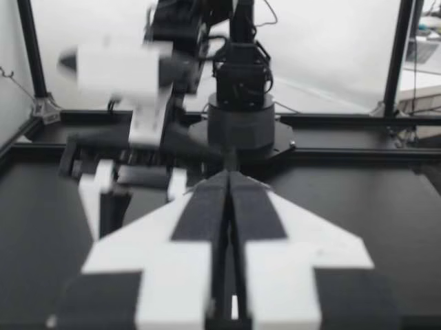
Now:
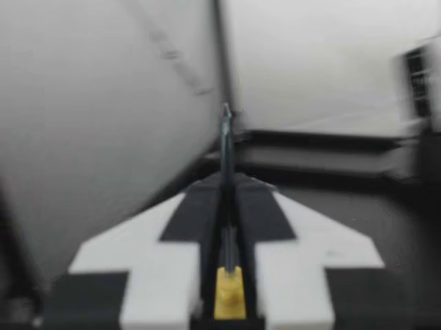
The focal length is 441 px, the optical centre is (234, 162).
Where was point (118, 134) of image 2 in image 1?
out of view
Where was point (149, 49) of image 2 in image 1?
out of view
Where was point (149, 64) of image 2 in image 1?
out of view
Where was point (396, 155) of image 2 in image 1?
[197, 128]
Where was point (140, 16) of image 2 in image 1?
out of view
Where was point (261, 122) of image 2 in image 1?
[73, 103]
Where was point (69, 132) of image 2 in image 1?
out of view
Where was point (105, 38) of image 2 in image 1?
out of view
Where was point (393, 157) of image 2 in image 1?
[194, 131]
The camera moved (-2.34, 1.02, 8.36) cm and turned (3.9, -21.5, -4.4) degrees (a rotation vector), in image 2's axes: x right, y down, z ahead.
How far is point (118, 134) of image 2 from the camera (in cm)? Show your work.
Same point in image 1: out of view, so can't triangulate
Depth by eye: about 55.6 cm
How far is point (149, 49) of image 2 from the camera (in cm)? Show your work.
Same point in image 1: out of view, so can't triangulate
Depth by eye: about 60.5 cm
